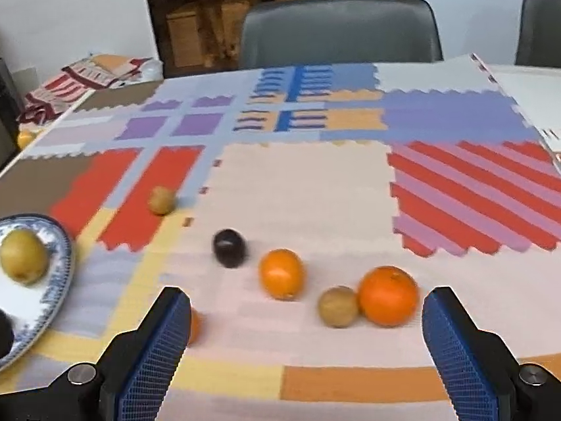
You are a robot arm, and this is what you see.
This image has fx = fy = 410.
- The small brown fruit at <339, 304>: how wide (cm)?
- Something like 2.6 cm.
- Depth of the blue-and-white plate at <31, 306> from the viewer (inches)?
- It's 10.8 in away.
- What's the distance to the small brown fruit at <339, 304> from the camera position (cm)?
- About 25.1 cm.
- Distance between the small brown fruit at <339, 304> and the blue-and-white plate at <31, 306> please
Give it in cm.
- Approximately 25.6 cm.
